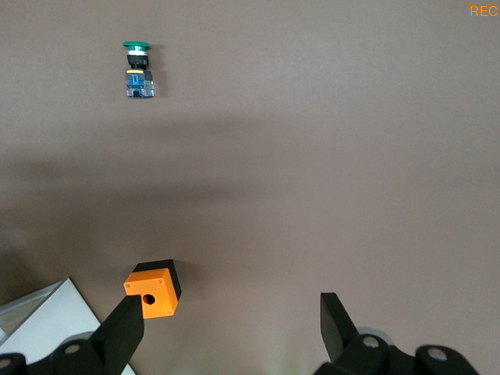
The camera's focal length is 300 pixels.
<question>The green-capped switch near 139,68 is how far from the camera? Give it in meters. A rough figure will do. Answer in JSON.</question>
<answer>{"answer_m": 0.46}</answer>
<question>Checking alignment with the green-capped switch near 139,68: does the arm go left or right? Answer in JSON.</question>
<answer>{"answer": "left"}</answer>
